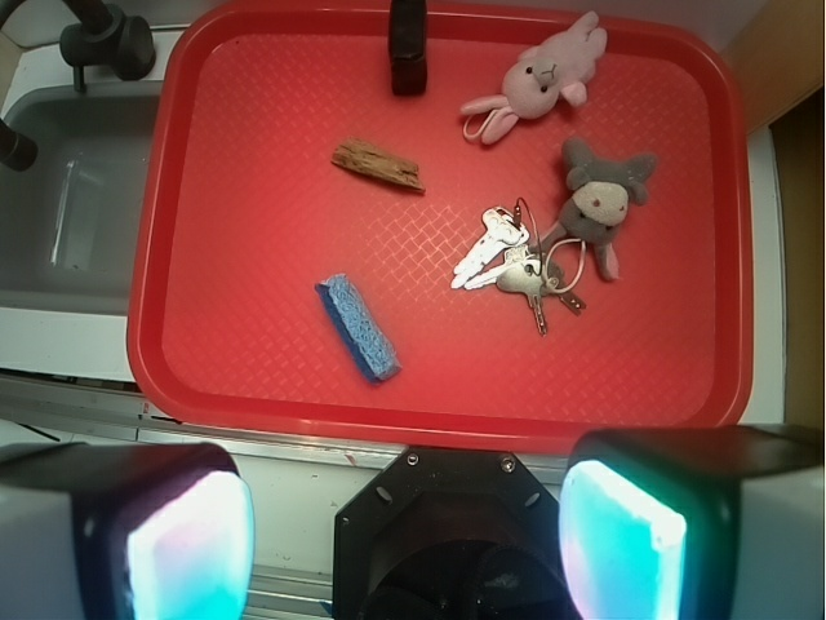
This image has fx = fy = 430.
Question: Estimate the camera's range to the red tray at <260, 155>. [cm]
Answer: ~30.0 cm

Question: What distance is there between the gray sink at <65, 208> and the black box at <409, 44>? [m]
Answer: ~0.283 m

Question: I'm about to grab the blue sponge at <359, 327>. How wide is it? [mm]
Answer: ~23 mm

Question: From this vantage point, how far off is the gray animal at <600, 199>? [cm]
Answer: ~25.1 cm

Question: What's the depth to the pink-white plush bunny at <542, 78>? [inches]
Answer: ~10.3 in

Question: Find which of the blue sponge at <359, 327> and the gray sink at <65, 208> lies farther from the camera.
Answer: The gray sink

